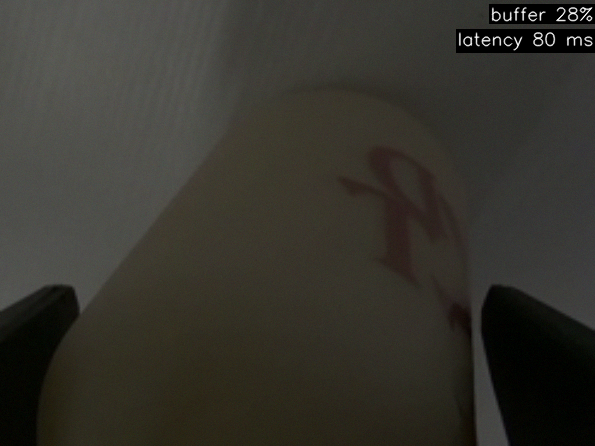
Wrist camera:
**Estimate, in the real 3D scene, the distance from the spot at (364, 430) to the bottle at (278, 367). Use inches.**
around 0.6 in

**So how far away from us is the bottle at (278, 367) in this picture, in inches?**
around 3.8 in

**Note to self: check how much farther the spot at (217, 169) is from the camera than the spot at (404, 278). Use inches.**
around 1.3 in

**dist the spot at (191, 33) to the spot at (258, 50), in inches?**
around 0.8 in

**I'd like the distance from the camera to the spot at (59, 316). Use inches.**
around 5.5 in

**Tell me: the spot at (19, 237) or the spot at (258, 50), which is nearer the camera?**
the spot at (258, 50)

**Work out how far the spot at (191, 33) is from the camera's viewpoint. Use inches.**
around 7.8 in

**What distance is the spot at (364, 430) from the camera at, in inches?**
around 3.8 in

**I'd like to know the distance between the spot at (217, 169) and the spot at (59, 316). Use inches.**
around 1.7 in

